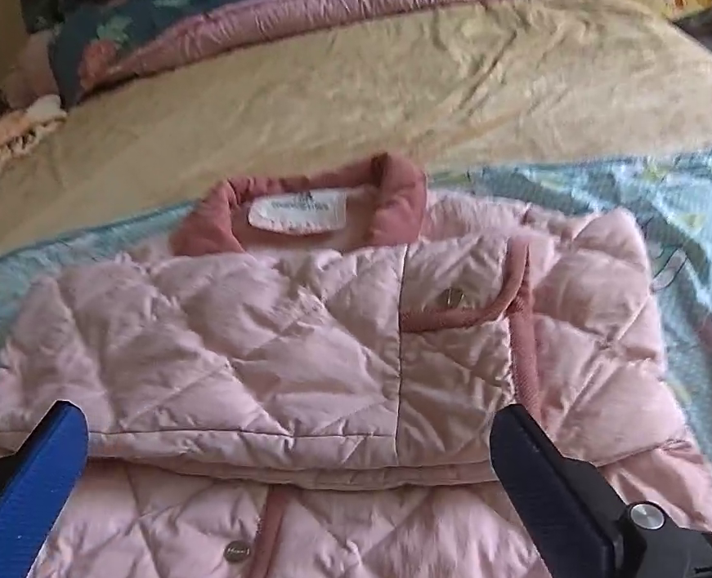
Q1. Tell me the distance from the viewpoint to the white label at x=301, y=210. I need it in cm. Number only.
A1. 45.2

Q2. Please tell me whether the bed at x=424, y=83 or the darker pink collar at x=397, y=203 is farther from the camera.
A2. bed

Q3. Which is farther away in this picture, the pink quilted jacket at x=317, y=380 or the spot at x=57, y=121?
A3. spot at x=57, y=121

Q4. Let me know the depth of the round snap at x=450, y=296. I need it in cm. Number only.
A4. 29.0

